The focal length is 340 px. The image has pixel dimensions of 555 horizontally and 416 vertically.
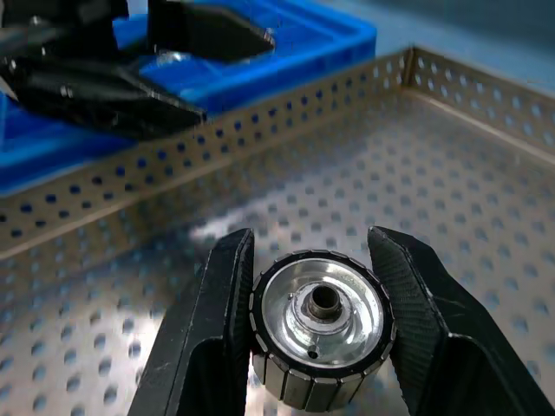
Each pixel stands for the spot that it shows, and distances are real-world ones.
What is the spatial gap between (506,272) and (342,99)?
6.97 inches

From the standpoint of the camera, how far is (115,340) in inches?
6.63

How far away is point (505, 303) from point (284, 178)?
0.480 feet

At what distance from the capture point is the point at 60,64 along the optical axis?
12.3 centimetres

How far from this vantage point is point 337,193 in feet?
0.749

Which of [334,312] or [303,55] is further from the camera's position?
[303,55]

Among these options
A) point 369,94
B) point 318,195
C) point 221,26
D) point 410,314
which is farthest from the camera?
point 369,94

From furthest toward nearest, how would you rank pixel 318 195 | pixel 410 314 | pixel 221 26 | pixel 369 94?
pixel 369 94
pixel 318 195
pixel 221 26
pixel 410 314

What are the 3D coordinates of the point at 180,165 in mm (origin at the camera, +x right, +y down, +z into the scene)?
(-64, -32, 242)

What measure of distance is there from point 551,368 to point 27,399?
0.229m

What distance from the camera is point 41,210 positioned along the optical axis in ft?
0.678

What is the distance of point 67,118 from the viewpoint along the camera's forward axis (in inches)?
5.13

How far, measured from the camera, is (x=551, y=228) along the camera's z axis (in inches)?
7.54

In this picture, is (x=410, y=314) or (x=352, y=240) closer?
(x=410, y=314)

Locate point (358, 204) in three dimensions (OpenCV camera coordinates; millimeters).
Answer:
(56, -3, 220)

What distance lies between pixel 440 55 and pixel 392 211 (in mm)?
154

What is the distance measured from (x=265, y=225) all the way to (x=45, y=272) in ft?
0.435

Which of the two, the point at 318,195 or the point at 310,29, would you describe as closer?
the point at 318,195

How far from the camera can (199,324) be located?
62 mm

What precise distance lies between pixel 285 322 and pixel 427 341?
0.030 metres

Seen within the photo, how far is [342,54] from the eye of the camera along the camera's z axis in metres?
0.260

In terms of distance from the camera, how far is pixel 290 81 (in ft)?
0.824

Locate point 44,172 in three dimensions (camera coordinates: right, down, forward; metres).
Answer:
(-0.136, -0.023, 0.203)
